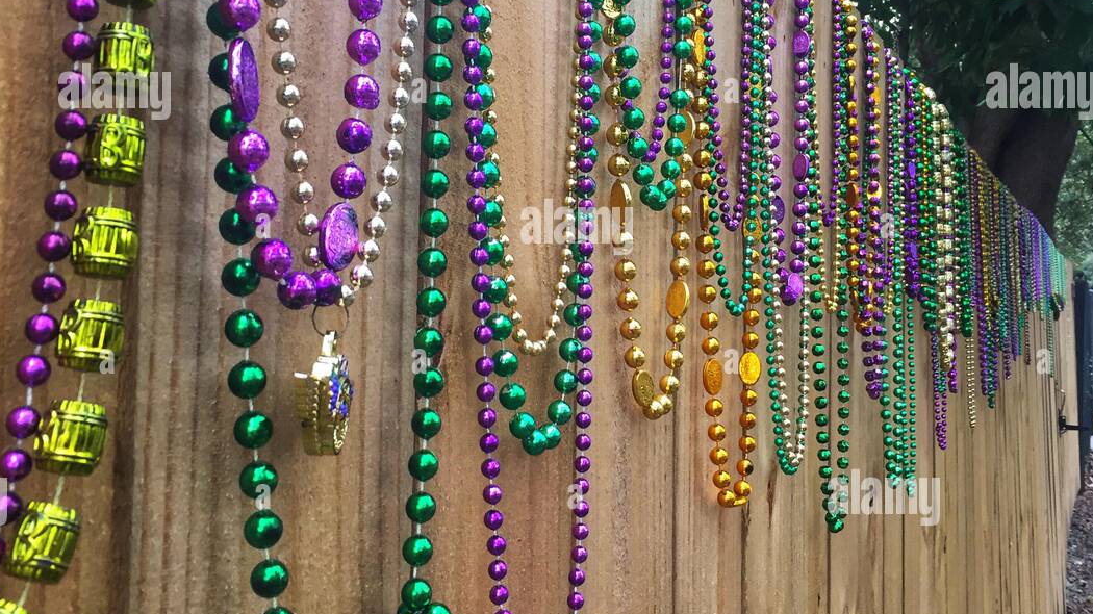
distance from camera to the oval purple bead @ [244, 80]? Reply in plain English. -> About 0.447 m.
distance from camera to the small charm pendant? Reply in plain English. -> About 0.472 m.
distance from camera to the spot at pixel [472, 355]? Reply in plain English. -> About 0.597 m.
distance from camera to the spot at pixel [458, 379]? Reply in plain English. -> About 0.585 m.
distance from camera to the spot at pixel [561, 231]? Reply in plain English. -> About 0.677 m.
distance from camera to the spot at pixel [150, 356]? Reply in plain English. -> About 0.441 m.
